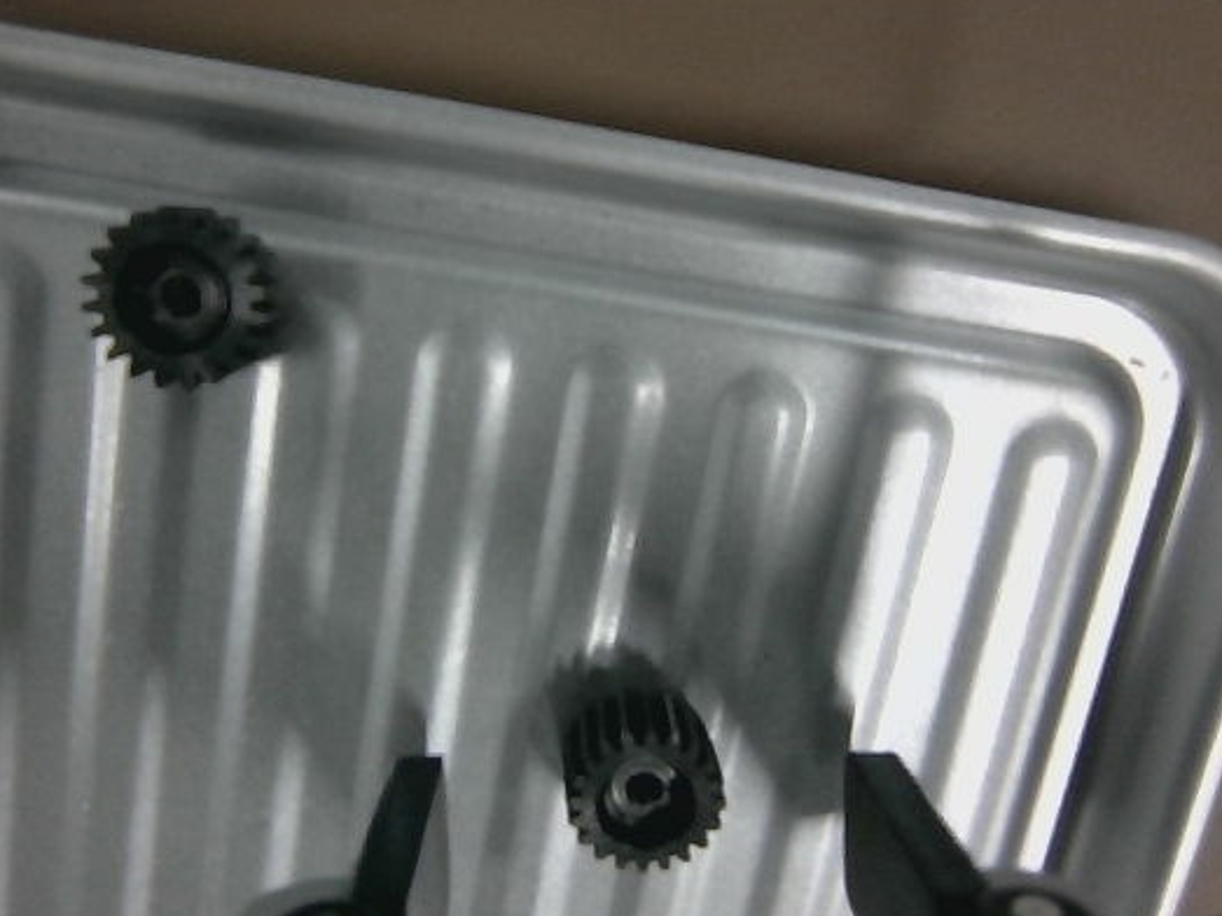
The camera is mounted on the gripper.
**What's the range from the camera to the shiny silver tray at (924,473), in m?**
About 0.148 metres.

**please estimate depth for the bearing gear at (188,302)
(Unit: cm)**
About 12.9 centimetres.

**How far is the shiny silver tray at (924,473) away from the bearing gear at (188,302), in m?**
About 0.098 metres.

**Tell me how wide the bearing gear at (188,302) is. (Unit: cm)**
About 2.2 centimetres.

